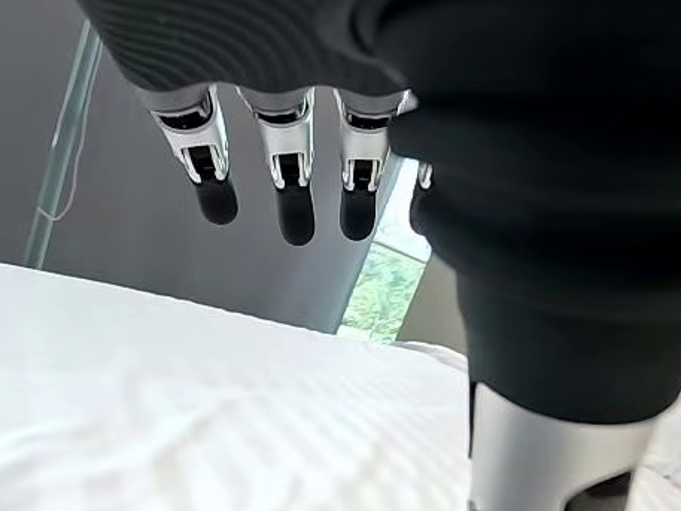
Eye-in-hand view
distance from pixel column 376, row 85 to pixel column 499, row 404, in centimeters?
6.2

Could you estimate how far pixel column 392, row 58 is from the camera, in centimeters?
6.6

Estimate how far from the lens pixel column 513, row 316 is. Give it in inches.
2.7

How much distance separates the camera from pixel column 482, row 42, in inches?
2.2

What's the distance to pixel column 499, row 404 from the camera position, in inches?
2.9

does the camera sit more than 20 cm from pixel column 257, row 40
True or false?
false

